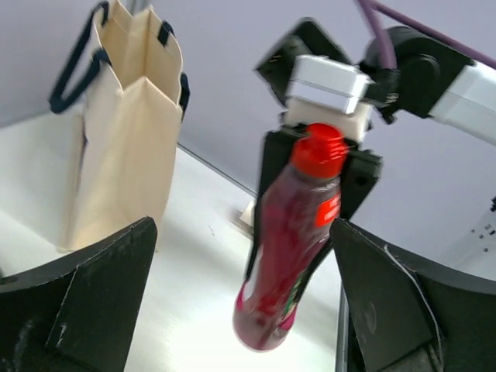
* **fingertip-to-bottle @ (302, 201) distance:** 5.8 centimetres
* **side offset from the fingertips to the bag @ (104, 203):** 19.9 centimetres to the left
